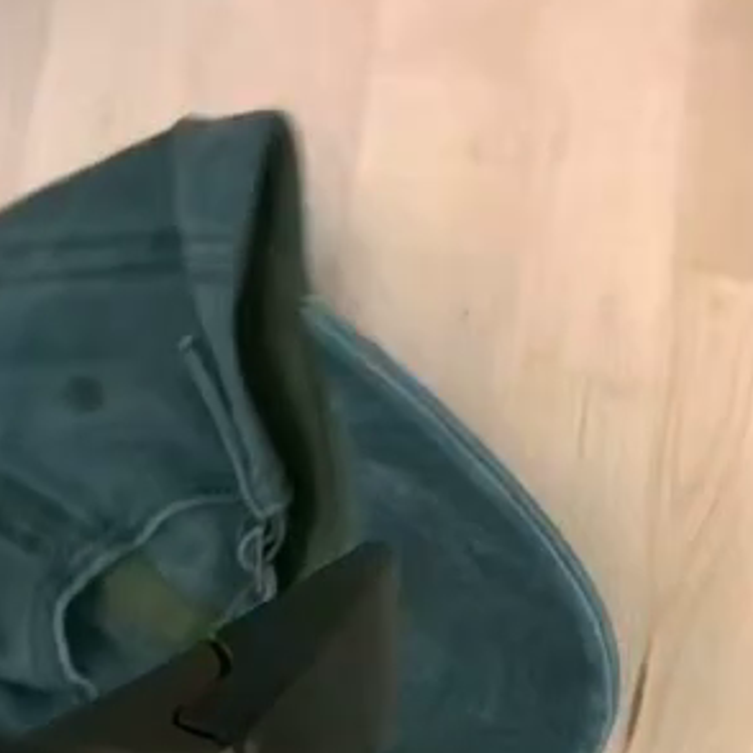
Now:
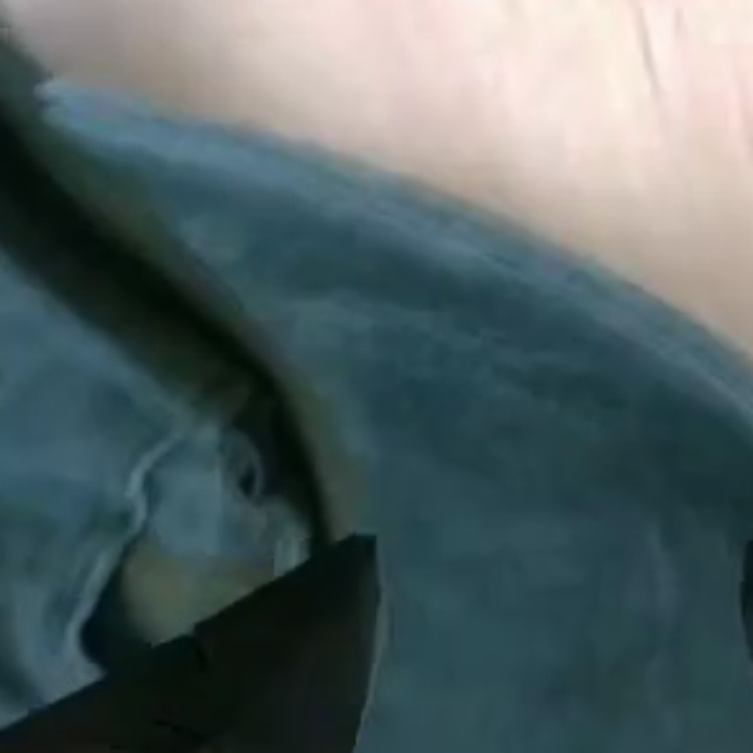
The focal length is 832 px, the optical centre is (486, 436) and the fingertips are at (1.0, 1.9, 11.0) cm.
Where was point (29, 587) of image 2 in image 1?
[28, 556]
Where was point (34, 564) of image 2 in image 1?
[36, 541]
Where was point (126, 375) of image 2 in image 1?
[196, 443]
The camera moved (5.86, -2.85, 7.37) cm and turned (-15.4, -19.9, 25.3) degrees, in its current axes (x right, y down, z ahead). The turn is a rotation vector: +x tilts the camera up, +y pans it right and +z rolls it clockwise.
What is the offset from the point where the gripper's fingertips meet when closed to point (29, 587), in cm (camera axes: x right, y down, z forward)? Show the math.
In image 1: (28, 556)
Lens distortion: small
Corrected for the turn = (28, 556) rotated by (15.4, 19.9, -25.3) degrees = (390, 438)
Parallax in x = 390 - 29 = 361 px
Pixels from centre = 390 - 486 = -96 px
Depth = (focal length * move right - pixels from centre * move ahead) / parallax = (832 * 5.86 - (-96) * 7.37) / 361 = (4875.52 - (-707.52)) / 361 = 5583.04 / 361 = 15.5 cm
Right of the camera = (x - centre x) * depth / focal length = (29 - 486) * 15.5 / 832 = -8.5 cm
Down from the camera = (y - centre y) * depth / focal length = (587 - 436) * 15.5 / 832 = 2.8 cm
From the fingertips = (right, down, depth) - fingertips = (-8.5, 2.8, 15.5) - (1.0, 1.9, 11.0) = (-9.5, 0.9, 4.5) cm
Between the fingers? no
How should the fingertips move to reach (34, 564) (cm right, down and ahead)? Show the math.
In image 1: (36, 541)
Lens distortion: small
Corrected for the turn = (36, 541) rotated by (15.4, 19.9, -25.3) degrees = (389, 424)
Parallax in x = 389 - 34 = 355 px
Pixels from centre = 389 - 486 = -97 px
Depth = (focal length * move right - pixels from centre * move ahead) / parallax = (832 * 5.86 - (-97) * 7.37) / 355 = (4875.52 - (-714.89)) / 355 = 5590.41 / 355 = 15.7 cm
Right of the camera = (x - centre x) * depth / focal length = (34 - 486) * 15.7 / 832 = -8.5 cm
Down from the camera = (y - centre y) * depth / focal length = (564 - 436) * 15.7 / 832 = 2.4 cm
From the fingertips = (right, down, depth) - fingertips = (-8.5, 2.4, 15.7) - (1.0, 1.9, 11.0) = (-9.5, 0.5, 4.7) cm
Between the fingers? no
